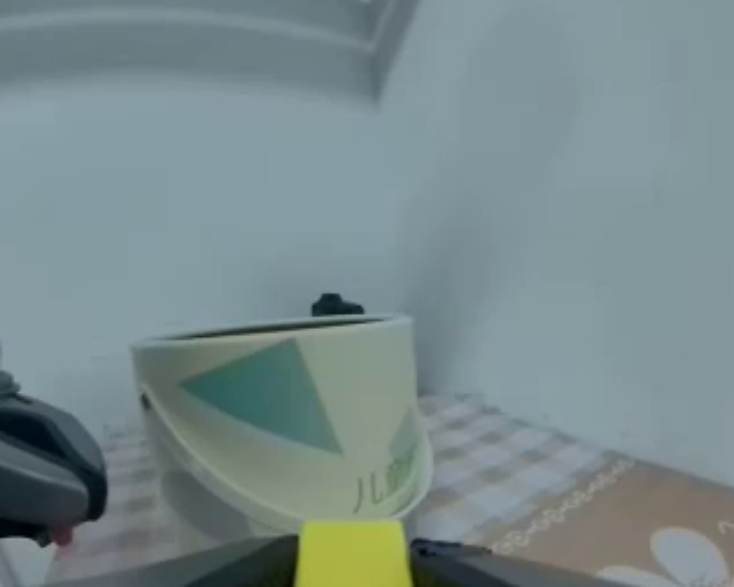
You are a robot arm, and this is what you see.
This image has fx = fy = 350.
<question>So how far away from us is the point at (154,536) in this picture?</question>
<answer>Roughly 24.2 cm.</answer>
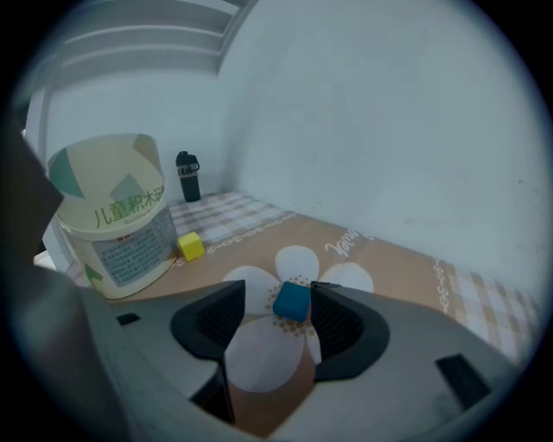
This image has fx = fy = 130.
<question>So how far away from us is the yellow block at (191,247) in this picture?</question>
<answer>Roughly 17.2 cm.</answer>
